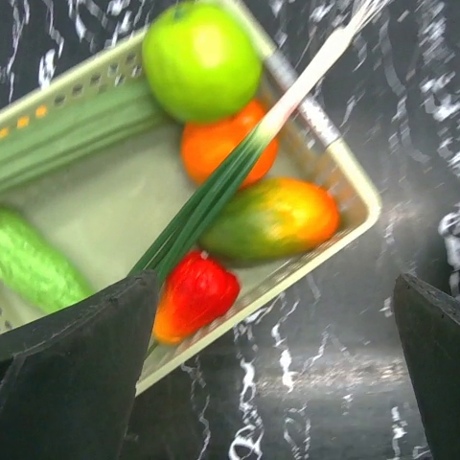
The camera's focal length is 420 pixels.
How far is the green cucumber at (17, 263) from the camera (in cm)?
30.1
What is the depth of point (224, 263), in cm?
34.0
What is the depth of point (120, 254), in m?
0.35
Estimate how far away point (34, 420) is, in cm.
7.6
